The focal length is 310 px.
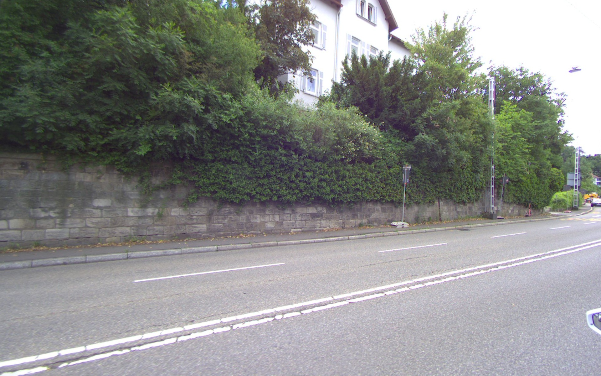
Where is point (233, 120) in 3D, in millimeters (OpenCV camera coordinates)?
(-2300, -2235, 10276)

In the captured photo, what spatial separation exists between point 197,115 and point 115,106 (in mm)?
2195

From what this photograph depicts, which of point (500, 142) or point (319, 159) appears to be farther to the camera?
point (500, 142)

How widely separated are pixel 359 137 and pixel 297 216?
4.41 metres

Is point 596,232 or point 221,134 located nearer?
point 221,134

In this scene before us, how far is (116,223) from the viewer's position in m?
9.30

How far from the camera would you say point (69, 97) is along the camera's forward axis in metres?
8.11

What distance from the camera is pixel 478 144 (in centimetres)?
1916

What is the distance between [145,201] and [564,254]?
11.8 metres

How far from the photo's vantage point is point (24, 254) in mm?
7791

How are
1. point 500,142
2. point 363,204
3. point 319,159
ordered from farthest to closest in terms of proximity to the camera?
1. point 500,142
2. point 363,204
3. point 319,159

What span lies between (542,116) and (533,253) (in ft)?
73.7

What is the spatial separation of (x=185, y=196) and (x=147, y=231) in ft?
5.10

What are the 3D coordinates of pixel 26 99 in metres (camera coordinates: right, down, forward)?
(-6.68, -2.10, 7.46)

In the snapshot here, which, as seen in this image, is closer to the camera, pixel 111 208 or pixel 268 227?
pixel 111 208

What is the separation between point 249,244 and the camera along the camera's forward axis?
9904 mm

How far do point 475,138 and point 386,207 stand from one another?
7.91m

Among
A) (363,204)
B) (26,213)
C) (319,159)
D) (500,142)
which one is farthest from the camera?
(500,142)

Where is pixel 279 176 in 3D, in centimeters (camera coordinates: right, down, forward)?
(-91, -52, 1189)

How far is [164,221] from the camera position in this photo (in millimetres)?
9959

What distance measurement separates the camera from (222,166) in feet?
35.2

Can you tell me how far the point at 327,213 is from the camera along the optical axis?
1344 cm

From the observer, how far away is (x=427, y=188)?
679 inches
